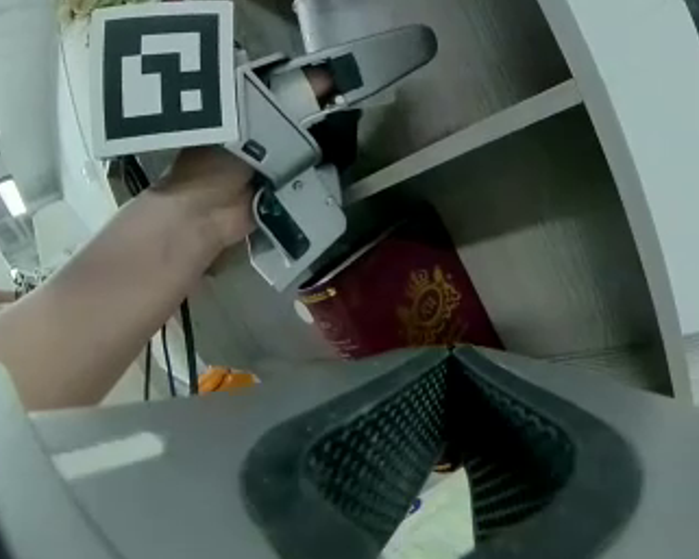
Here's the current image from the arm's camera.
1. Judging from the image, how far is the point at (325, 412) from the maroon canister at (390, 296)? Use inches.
Approximately 8.4 inches.
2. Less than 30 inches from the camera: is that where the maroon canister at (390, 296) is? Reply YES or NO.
YES.
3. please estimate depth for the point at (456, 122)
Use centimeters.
Around 26.7 centimeters.
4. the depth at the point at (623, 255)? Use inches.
Depth: 9.1 inches.
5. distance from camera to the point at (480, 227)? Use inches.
12.4 inches, roughly.
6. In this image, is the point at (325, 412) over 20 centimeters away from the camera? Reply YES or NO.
NO.
